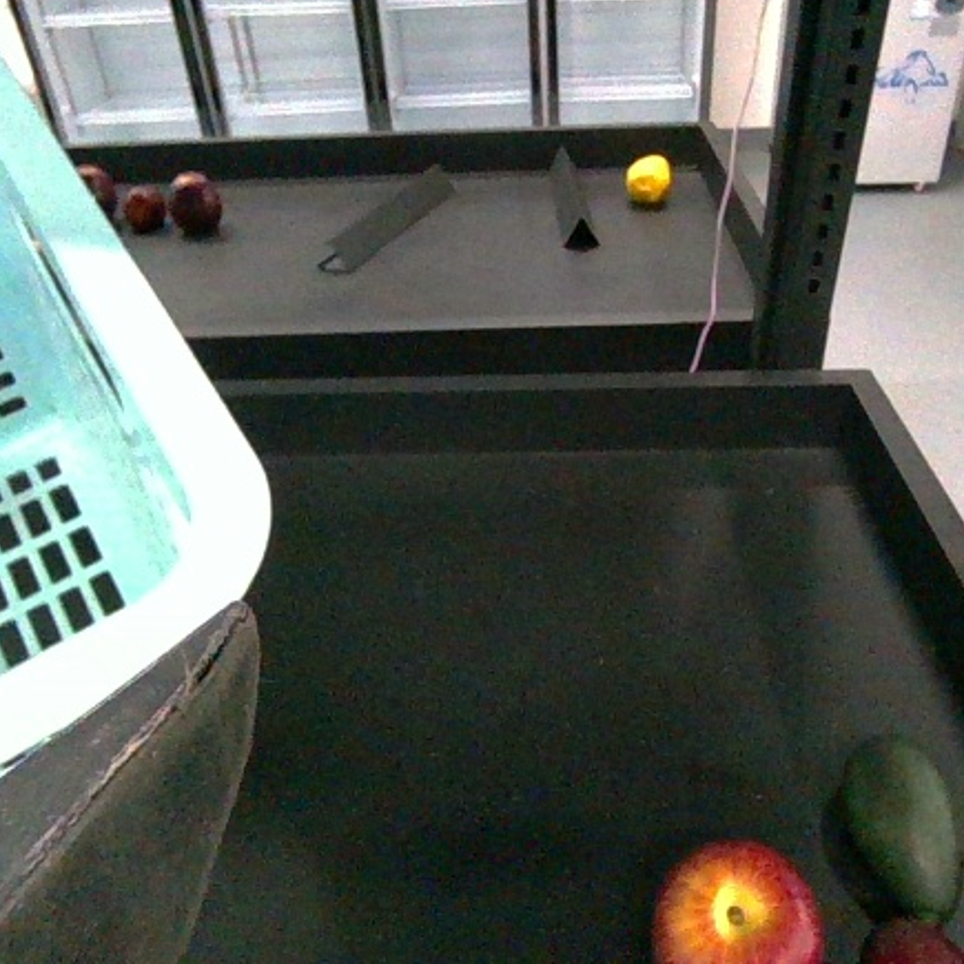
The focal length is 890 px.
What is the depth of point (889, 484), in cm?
69.7
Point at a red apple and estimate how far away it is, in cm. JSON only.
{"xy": [736, 909], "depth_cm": 40.1}
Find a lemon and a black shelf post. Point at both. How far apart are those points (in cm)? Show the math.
Lemon: pixel (652, 176), depth ~ 133.0 cm
Black shelf post: pixel (825, 122), depth ~ 69.2 cm
Difference in the image plane ~ 16.2 cm
Depth difference = 133.0 - 69.2 = 63.8 cm
Straight-line distance = sqrt(difference in the image plane**2 + depth difference**2) = sqrt(16.2**2 + 63.8**2) = 65.8 cm
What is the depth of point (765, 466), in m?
0.80
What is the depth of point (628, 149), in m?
1.49
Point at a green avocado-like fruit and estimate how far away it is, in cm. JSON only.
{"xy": [903, 827], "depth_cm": 45.6}
